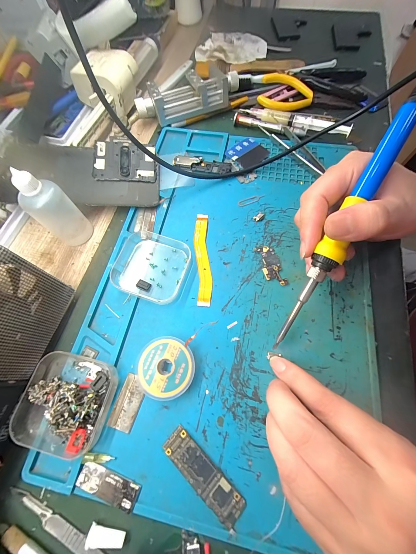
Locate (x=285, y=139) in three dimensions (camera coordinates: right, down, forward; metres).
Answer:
(0.098, -0.173, 0.276)

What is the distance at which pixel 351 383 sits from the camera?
0.566 ft

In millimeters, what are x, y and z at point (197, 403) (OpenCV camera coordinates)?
(-8, 100, 172)

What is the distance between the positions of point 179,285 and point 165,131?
0.716 ft

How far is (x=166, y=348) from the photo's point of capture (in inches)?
6.99

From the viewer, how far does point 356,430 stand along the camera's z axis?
0.401 feet

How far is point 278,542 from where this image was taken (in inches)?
5.53

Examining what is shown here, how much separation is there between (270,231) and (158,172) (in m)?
0.146

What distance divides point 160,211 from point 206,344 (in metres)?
0.151

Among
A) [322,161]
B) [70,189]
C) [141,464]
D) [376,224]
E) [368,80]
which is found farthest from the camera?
[368,80]

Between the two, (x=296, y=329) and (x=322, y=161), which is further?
(x=322, y=161)

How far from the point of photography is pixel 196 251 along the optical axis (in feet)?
0.730

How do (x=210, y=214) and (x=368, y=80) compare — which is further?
(x=368, y=80)

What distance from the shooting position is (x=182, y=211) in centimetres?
24.5

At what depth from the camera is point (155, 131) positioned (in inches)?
11.55

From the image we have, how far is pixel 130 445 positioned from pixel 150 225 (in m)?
0.196

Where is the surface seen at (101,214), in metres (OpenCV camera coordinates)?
(-0.122, -0.072, 0.252)

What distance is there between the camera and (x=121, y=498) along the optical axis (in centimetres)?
14.9

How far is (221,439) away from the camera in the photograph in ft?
0.534

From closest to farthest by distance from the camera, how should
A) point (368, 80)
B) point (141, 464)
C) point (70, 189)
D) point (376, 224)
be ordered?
point (376, 224)
point (141, 464)
point (70, 189)
point (368, 80)

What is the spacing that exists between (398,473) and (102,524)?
182 millimetres

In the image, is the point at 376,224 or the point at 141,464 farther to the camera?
the point at 141,464
